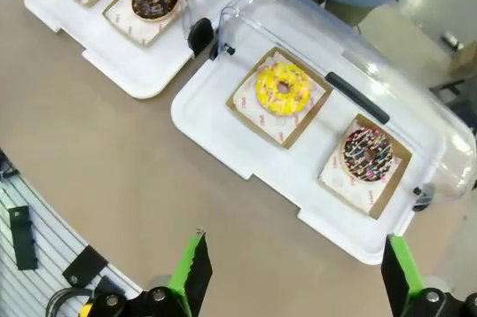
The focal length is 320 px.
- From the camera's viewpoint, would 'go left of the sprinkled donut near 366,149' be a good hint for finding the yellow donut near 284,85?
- Yes
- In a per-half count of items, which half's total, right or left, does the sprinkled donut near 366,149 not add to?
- Left
